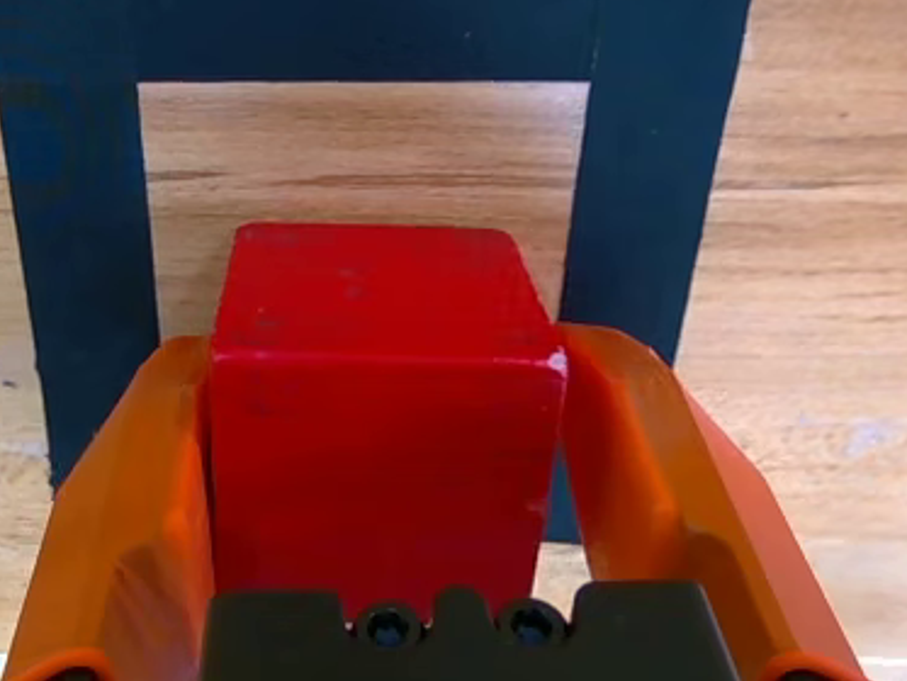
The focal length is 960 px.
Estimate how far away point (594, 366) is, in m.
0.124
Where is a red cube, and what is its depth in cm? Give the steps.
Location: (382, 404)
Endpoints: (205, 413), (559, 429)
Size in the image = sqrt((559 - 205)^2 + (429 - 413)^2) = 354 px
Real size: about 4.0 cm
Depth = focal length * real size / size in the image = 960 * 4.0 / 354 = 10.8 cm
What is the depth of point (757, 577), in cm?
8.9
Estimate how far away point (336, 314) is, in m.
0.113
